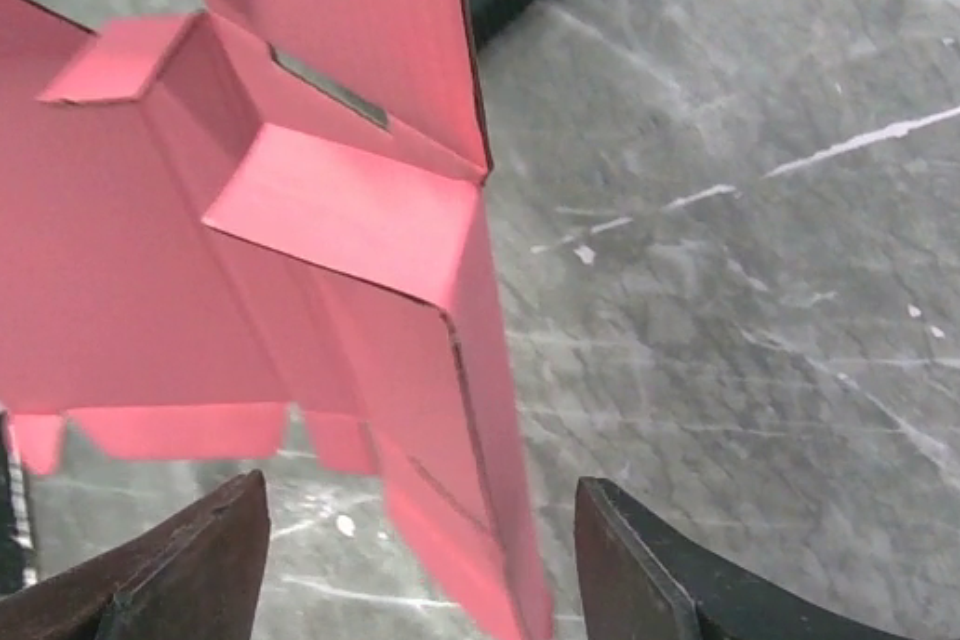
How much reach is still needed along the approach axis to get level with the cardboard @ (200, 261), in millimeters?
58 millimeters.
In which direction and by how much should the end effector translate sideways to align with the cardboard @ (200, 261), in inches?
2.0 inches left.
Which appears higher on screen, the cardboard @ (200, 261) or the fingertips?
The cardboard @ (200, 261).
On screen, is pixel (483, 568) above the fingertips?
No.
